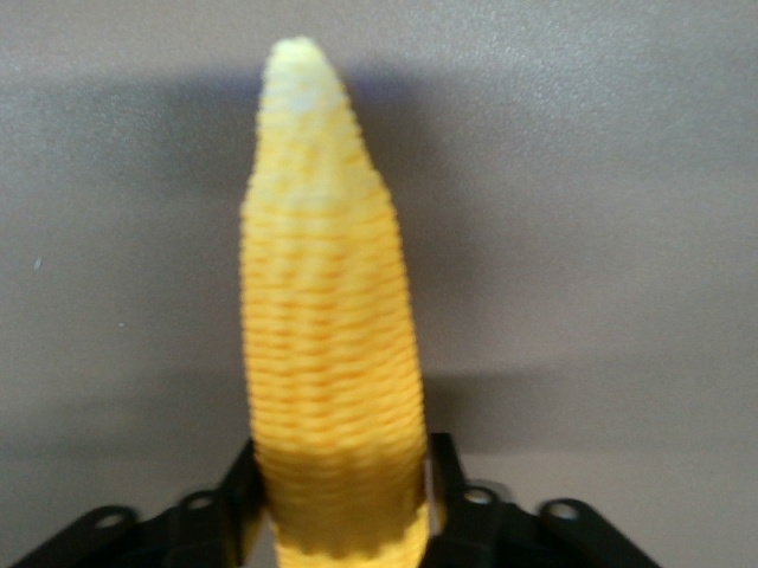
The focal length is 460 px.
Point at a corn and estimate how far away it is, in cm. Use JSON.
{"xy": [327, 324], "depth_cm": 11.3}
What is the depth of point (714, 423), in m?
0.155
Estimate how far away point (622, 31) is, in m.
0.115
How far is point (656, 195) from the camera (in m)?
0.129
